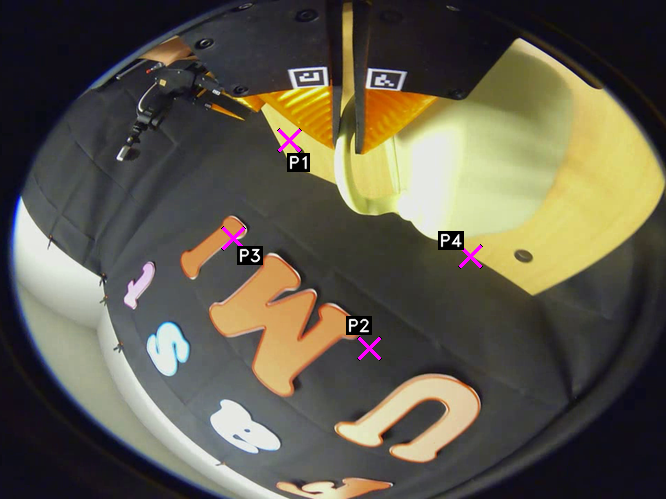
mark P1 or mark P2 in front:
mark P2
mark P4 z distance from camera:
627 mm
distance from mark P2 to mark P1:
846 mm
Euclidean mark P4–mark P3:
818 mm
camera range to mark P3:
741 mm
